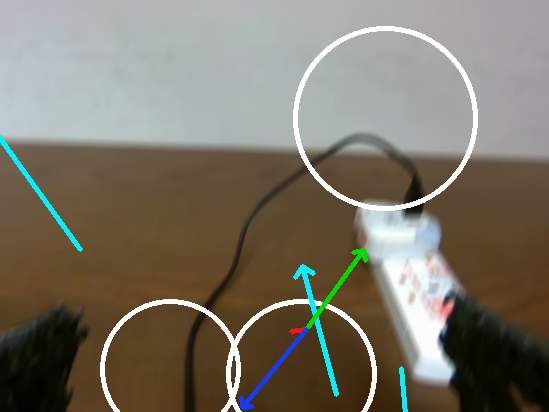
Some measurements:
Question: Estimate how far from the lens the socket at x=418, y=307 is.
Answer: Estimated at 0.298 m.

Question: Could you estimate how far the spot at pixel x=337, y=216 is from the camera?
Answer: Roughly 0.449 m.

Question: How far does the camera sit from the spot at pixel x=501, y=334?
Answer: Looks like 0.076 m.

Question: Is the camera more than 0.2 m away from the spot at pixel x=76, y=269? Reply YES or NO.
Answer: YES

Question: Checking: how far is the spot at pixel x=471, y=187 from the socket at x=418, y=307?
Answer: The distance is about 0.298 m.

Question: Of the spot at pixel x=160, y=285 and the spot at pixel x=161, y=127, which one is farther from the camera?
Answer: My answer is the spot at pixel x=161, y=127.

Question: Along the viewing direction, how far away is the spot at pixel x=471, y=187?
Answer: The depth is 0.527 m.

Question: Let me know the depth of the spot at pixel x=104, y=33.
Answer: The spot at pixel x=104, y=33 sits about 0.524 m away.

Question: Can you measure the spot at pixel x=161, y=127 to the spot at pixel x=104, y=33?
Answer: 0.158 m

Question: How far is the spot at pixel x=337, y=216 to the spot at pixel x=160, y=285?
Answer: Straight line: 0.221 m.

